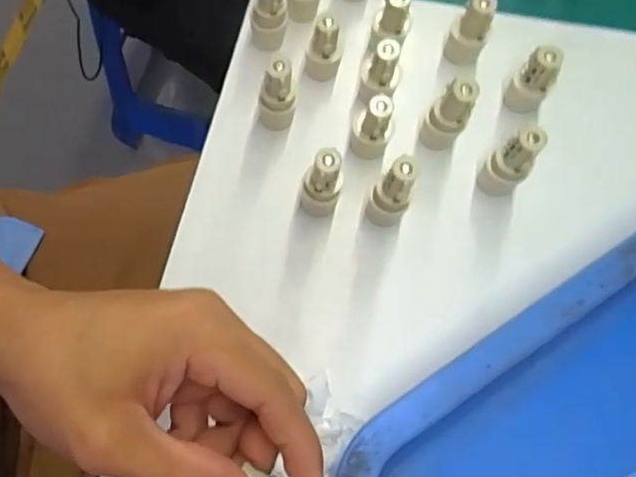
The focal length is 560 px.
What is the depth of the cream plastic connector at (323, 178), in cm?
30.8
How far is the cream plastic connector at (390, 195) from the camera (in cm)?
30.2
